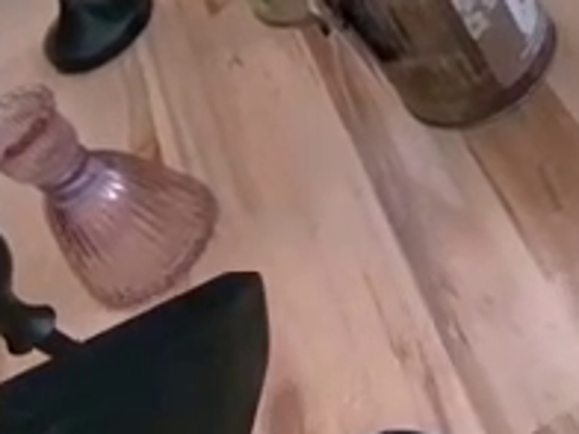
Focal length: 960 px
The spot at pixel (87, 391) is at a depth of 8.2 cm.
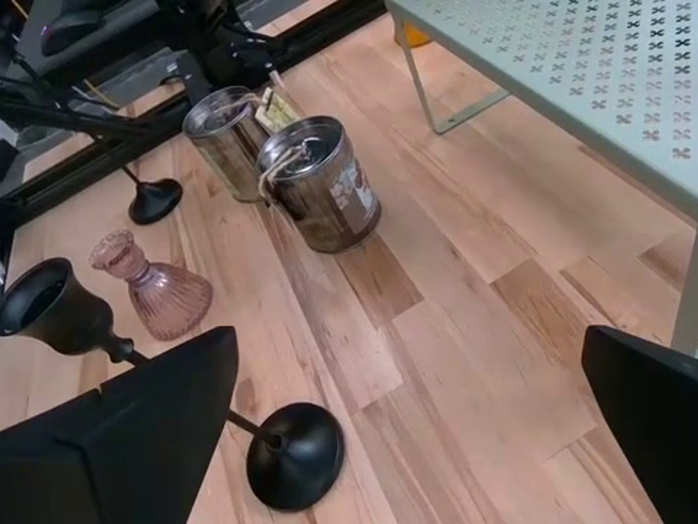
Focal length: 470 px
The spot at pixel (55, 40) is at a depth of 86.6 cm.
